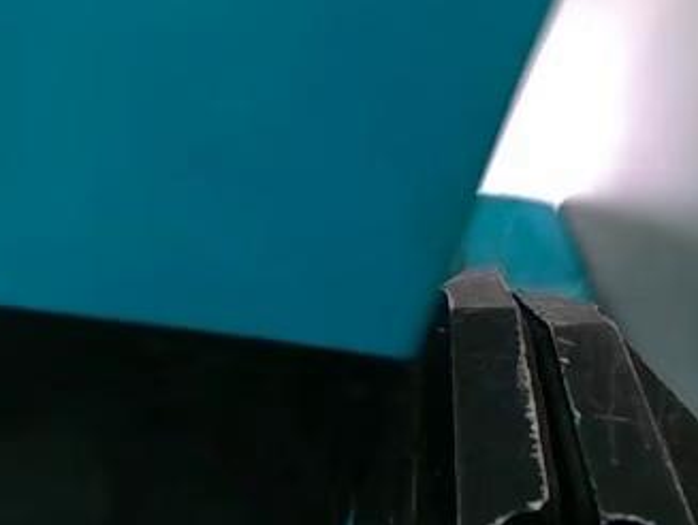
Question: Find the depth of the spot at pixel (455, 370).
Answer: As far as I can tell, the spot at pixel (455, 370) is 6.8 cm from the camera.

Question: Guess how far the spot at pixel (658, 491) is from the lens.
Answer: In camera coordinates, the spot at pixel (658, 491) has a depth of 6.1 cm.

Question: what is distance of the spot at pixel (492, 385) to the camera
Answer: Along the camera's viewing axis, the spot at pixel (492, 385) is 6.7 cm out.

Question: dist the spot at pixel (590, 476) to the spot at pixel (622, 346)?
Answer: Straight-line distance, the spot at pixel (590, 476) to the spot at pixel (622, 346): 1.4 cm.

Question: Give me the direct distance from the spot at pixel (594, 323) to the spot at pixel (658, 491).
Answer: The real-world distance between the spot at pixel (594, 323) and the spot at pixel (658, 491) is approximately 1.8 cm.

